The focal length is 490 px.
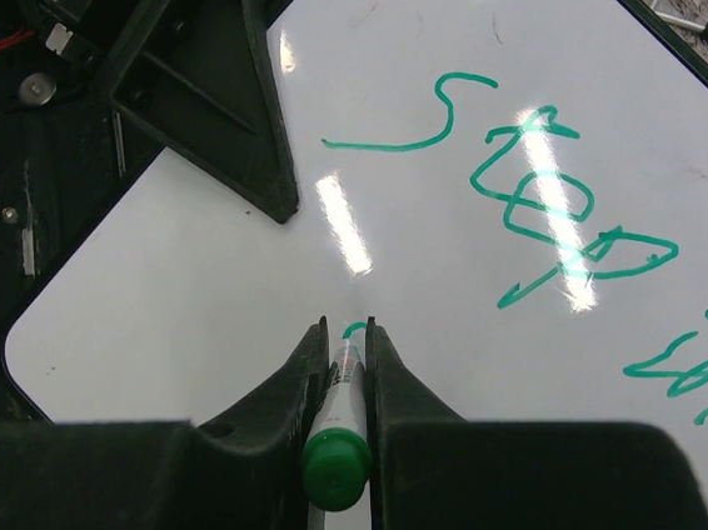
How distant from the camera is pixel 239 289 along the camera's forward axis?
0.200m

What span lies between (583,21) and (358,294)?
0.430ft

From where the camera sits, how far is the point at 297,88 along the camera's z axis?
0.196m

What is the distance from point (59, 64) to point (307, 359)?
0.386 metres

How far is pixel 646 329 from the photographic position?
0.176m

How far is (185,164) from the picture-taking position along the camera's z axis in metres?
0.205

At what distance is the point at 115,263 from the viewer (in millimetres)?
208

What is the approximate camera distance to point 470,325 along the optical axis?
0.185m

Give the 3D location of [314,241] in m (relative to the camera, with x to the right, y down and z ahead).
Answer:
(-0.016, -0.009, 0.196)

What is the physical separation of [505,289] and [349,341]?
63mm

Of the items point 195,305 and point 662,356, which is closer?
point 662,356

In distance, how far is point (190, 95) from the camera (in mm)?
191

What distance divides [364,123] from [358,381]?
0.369 feet

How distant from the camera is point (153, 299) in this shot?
20.4cm

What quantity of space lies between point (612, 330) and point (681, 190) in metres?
0.057

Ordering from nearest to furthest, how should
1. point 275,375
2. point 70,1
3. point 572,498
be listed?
point 572,498 → point 275,375 → point 70,1

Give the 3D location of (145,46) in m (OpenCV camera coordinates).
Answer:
(-0.076, -0.079, 0.181)

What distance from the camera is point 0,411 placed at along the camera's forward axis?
31.2cm

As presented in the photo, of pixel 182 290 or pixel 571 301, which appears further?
pixel 182 290

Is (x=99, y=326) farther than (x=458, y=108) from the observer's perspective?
Yes

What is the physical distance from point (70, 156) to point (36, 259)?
8.0cm

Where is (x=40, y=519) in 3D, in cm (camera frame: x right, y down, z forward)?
(-2.0, 1.6, 3.1)

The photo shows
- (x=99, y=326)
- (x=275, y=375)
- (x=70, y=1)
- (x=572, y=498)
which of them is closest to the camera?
(x=572, y=498)
